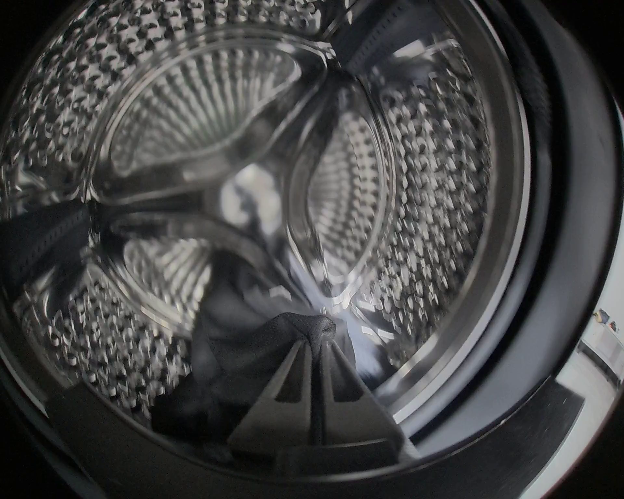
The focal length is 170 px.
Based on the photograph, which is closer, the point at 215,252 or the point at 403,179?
the point at 215,252

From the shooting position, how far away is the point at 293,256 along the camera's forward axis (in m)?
0.246

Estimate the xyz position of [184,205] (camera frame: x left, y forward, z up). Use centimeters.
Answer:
(15.3, 17.1, 5.2)

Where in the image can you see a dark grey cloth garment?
[247, 364]

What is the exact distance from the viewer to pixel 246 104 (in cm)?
16.0

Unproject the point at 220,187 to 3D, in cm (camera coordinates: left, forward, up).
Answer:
(10.8, 17.9, 7.2)

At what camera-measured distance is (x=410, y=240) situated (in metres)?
0.266

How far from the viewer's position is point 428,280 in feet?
0.741

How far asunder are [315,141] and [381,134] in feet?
0.436

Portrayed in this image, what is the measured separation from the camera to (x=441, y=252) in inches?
8.39

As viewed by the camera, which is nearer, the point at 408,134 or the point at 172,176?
the point at 172,176

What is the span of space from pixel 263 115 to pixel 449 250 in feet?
1.013

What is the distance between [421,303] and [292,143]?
11.53 inches

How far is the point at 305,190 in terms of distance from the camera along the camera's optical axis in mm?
224

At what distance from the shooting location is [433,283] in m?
0.218

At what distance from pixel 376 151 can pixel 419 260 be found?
203mm

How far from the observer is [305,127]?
0.192 m

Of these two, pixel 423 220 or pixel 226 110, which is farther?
pixel 423 220
